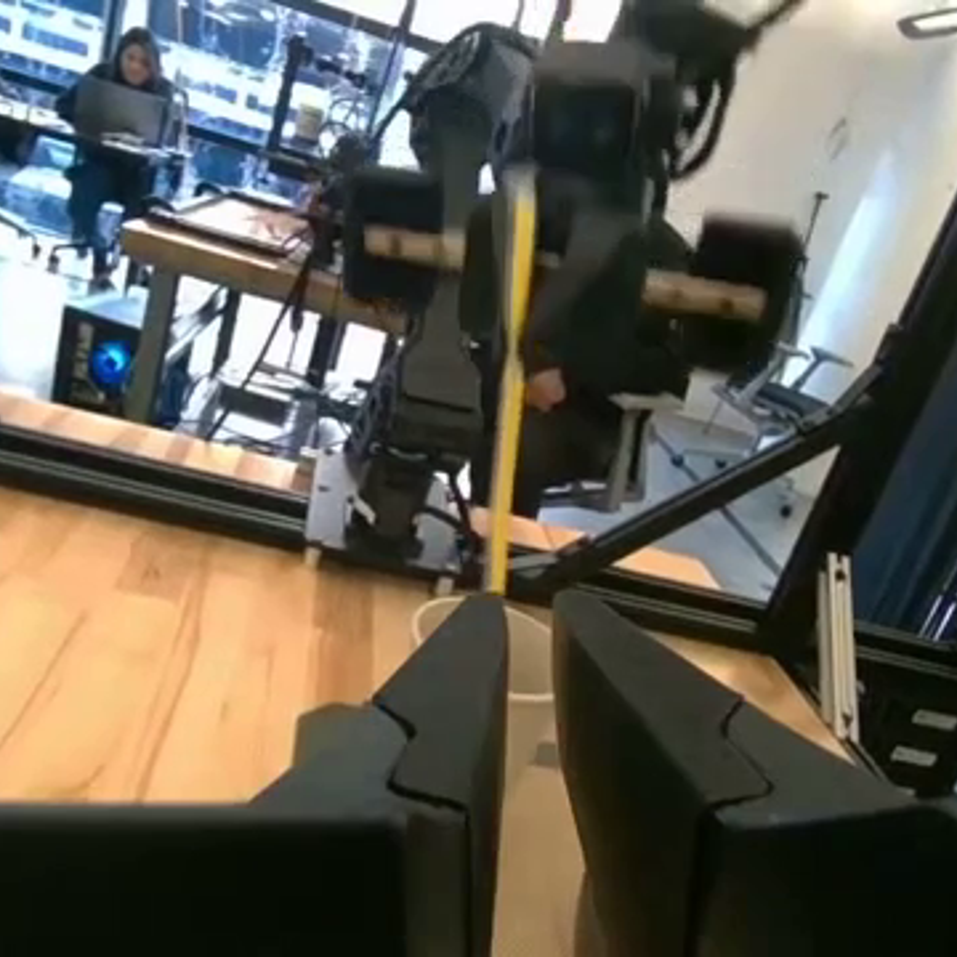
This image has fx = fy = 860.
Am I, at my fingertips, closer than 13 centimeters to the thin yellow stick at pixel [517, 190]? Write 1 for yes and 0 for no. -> 0
